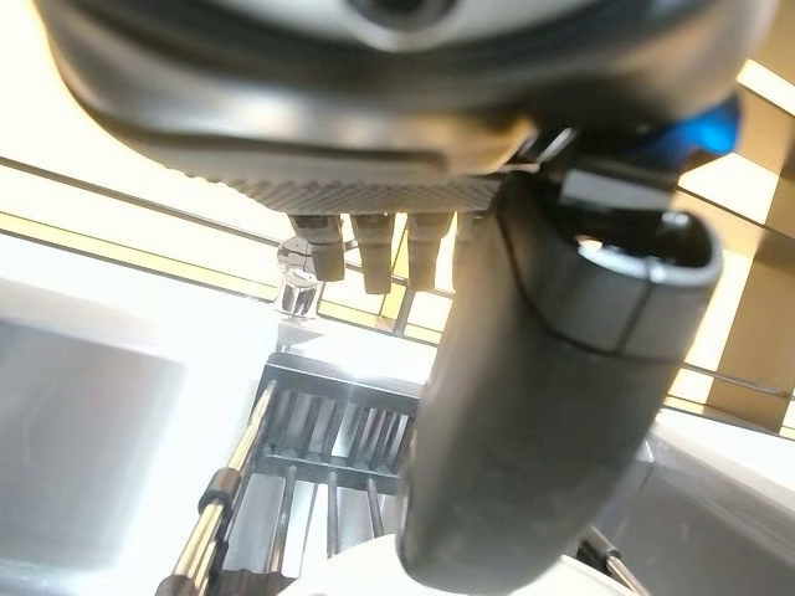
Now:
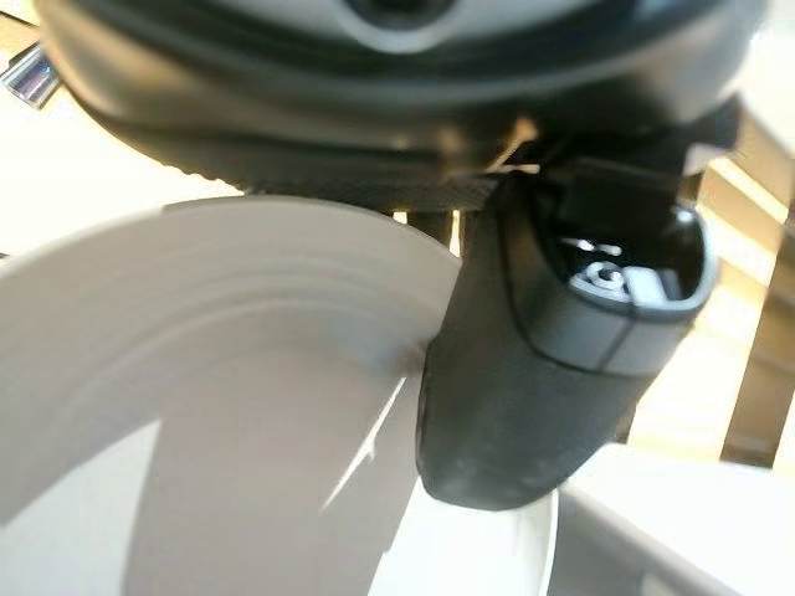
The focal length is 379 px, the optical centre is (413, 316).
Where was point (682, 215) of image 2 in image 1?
on the gripper
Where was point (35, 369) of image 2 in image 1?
out of view
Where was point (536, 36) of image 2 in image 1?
on the gripper
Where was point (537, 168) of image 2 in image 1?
on the gripper
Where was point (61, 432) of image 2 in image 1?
out of view
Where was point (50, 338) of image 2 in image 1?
out of view
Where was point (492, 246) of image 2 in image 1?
on the gripper
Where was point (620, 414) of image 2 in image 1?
on the gripper
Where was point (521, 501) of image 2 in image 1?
on the gripper
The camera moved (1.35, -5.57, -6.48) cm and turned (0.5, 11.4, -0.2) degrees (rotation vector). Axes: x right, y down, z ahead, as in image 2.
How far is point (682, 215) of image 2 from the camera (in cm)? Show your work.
Match in image 1: it moves with the camera, so can't triangulate
Estimated depth ≈ 5.3 cm
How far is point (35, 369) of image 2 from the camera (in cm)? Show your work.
Match in image 1: out of view, so can't triangulate
Estimated depth ≈ 8.6 cm
